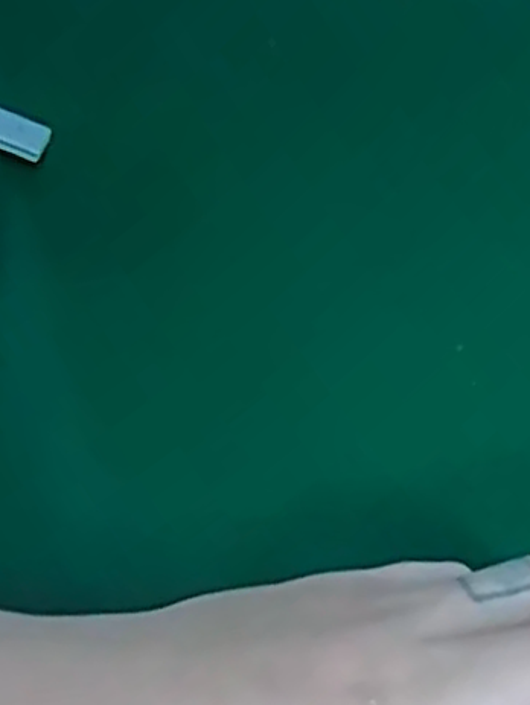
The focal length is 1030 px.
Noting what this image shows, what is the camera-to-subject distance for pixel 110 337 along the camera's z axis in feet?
2.052

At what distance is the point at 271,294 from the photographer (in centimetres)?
69.3

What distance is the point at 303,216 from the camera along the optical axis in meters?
0.681

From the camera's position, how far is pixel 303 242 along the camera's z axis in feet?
2.241

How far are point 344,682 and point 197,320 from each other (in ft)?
1.520

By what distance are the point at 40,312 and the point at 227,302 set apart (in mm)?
137

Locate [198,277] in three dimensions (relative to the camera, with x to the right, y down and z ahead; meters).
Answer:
(-0.043, -0.047, 0.656)

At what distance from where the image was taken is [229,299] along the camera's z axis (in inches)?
26.37

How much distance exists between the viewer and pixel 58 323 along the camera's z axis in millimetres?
595

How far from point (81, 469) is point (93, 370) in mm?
68

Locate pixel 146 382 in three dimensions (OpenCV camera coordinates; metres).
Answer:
(-0.076, 0.020, 0.660)

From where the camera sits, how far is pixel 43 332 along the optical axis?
1.965 feet

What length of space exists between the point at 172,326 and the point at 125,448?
84 mm

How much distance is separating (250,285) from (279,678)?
474 mm

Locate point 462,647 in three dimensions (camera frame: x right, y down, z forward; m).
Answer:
(0.040, 0.060, 0.214)

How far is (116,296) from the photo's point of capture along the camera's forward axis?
2.030ft

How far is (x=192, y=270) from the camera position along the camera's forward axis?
652 mm
